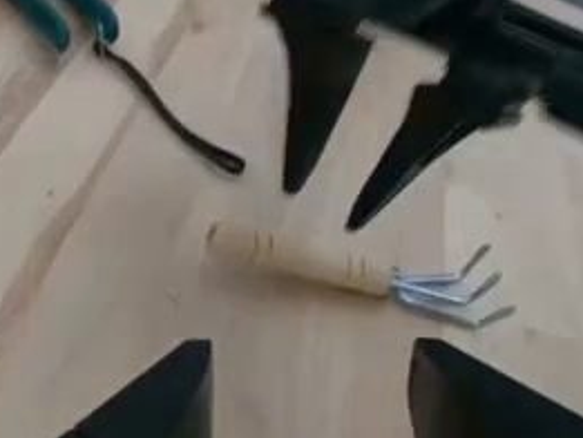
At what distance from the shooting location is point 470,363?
0.097 meters

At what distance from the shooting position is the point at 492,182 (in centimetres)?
48.4

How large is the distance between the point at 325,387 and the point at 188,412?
0.794ft

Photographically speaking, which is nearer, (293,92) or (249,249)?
(293,92)

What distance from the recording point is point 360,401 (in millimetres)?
318

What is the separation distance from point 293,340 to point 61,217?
12.0 cm

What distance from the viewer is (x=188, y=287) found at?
1.069 ft

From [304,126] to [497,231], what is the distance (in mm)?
191

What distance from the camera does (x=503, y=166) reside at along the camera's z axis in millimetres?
503

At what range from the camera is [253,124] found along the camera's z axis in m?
0.430

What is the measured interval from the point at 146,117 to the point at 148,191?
0.192 feet

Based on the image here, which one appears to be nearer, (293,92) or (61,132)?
(293,92)

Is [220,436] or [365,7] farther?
[220,436]

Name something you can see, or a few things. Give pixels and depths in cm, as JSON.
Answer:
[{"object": "small wooden-handled rake", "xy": [336, 269], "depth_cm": 35.4}]

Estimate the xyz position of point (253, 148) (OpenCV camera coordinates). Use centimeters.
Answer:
(-2.3, -4.0, 41.5)

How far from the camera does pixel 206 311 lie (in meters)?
0.321

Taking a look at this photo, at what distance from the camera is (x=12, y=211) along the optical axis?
31.8cm

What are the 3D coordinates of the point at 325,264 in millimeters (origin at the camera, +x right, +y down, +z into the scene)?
(15, 22, 350)
